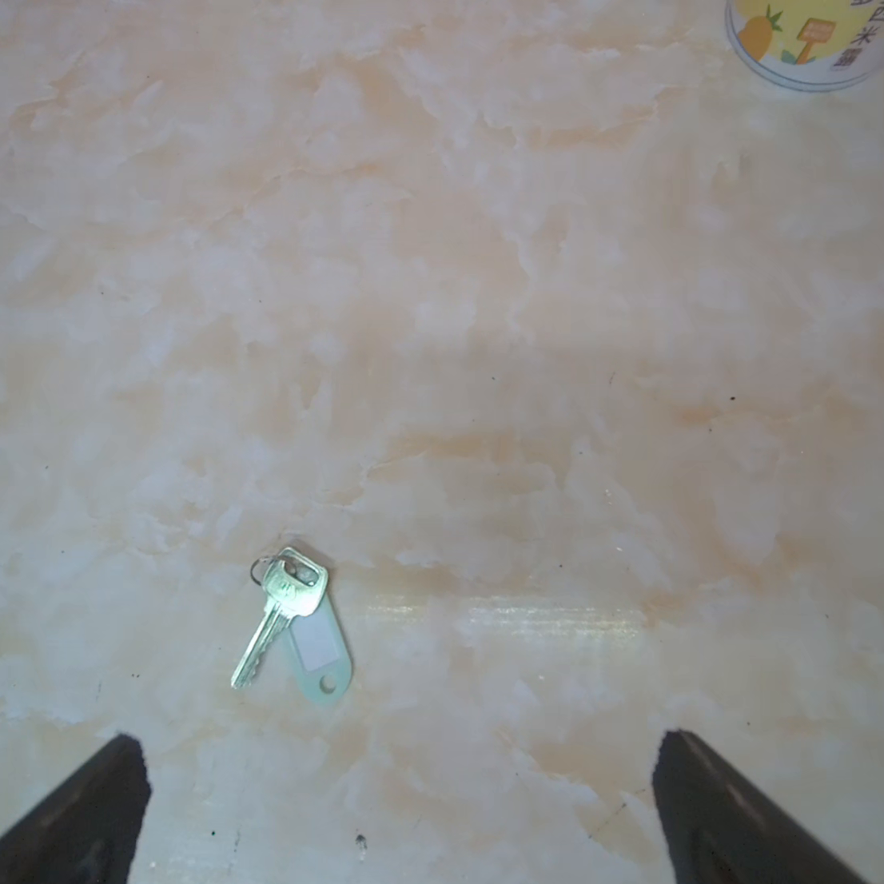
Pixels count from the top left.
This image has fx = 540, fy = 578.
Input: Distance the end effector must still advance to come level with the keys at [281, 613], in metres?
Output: 0.102 metres.
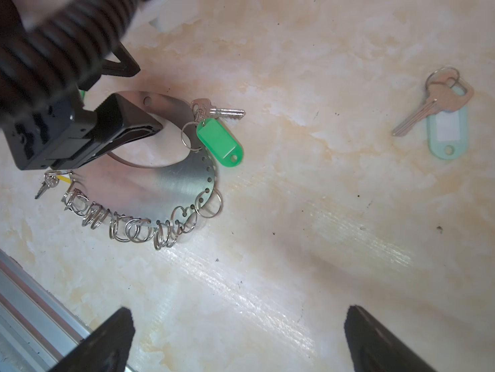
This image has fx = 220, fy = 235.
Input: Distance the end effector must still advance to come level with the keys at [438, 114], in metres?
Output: 0.102 metres.
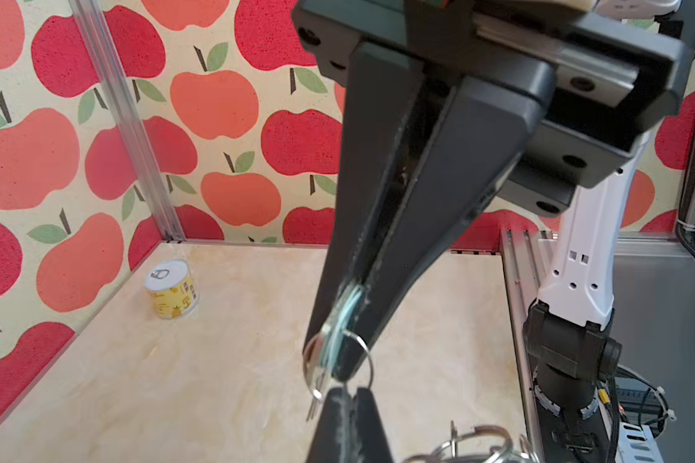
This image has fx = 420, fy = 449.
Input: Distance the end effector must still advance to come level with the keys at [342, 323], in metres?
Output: 0.015 metres.
